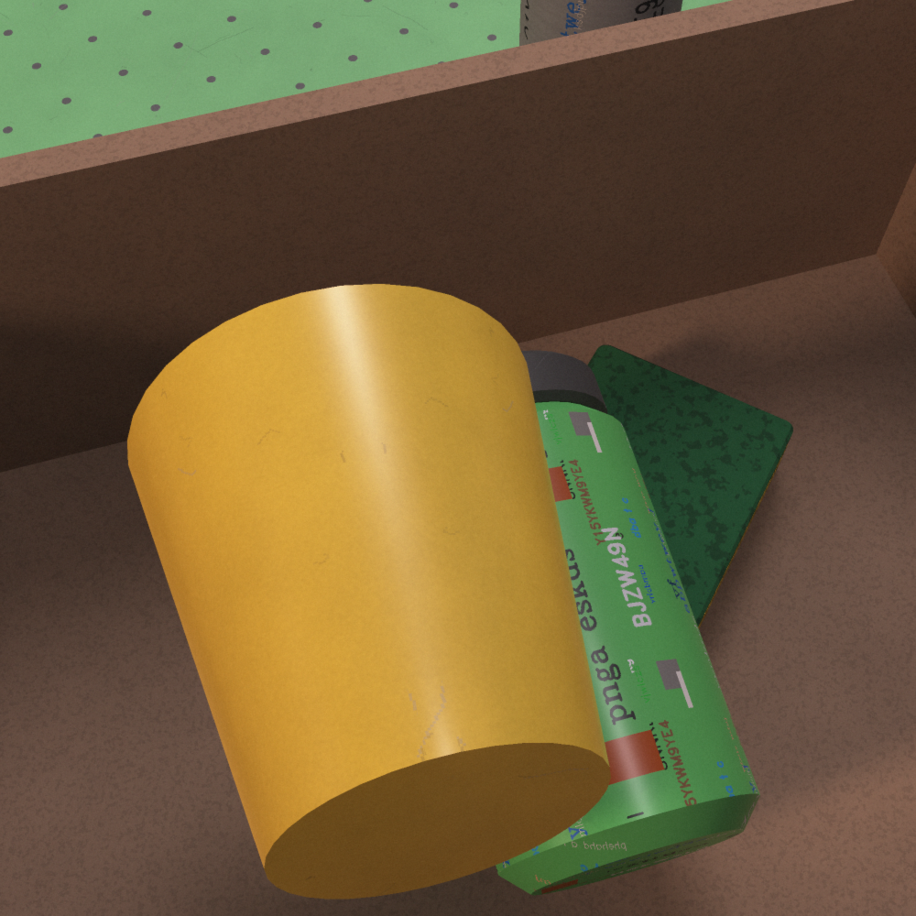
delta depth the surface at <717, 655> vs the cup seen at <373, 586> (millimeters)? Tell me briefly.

Looks like 154 millimeters.

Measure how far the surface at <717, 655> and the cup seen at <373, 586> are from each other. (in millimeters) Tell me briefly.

I get 182 millimeters.

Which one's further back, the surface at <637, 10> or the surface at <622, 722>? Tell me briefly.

The surface at <637, 10> is farther.

